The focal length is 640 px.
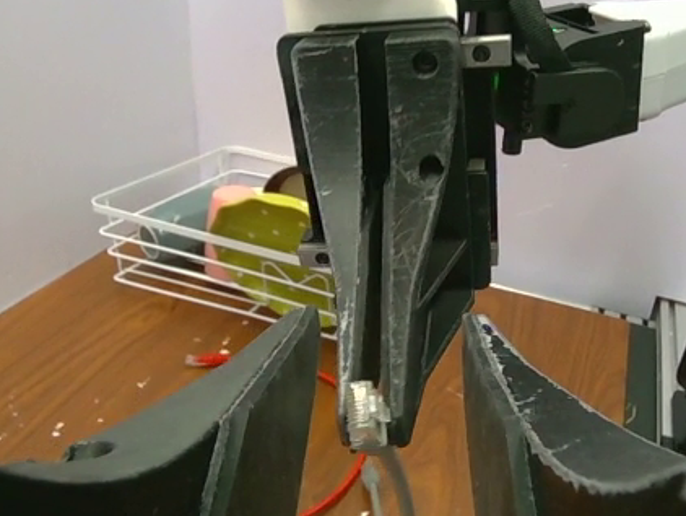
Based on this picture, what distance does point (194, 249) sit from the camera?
2.678 ft

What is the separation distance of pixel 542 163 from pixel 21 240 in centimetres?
65.5

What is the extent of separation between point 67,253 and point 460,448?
56.6 cm

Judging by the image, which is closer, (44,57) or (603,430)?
(603,430)

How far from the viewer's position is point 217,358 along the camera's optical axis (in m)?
0.722

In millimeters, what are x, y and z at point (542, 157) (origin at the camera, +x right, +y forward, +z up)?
(267, 820, 135)

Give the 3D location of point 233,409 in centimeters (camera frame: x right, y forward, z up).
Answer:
(-1.5, 9.1, -2.1)

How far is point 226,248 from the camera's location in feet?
2.377

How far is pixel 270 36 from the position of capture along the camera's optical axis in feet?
3.007

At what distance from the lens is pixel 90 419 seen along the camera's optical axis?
64.7cm

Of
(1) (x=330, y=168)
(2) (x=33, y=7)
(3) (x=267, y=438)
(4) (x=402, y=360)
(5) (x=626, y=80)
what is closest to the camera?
(3) (x=267, y=438)

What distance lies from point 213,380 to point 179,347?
663 millimetres

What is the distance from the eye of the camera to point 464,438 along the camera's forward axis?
0.625 meters

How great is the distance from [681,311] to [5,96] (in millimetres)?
867

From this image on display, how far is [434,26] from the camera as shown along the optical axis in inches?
7.86

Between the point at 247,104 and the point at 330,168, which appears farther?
the point at 247,104

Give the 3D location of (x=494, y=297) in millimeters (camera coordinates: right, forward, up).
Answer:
(206, 845, -53)

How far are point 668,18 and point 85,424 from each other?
0.600 m

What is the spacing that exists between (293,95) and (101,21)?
70.9 centimetres

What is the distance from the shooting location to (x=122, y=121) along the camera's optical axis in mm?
899

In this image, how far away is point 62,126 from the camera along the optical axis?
2.659ft

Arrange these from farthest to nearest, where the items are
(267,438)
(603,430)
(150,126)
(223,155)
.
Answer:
(223,155), (150,126), (267,438), (603,430)

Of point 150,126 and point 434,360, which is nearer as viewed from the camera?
point 434,360
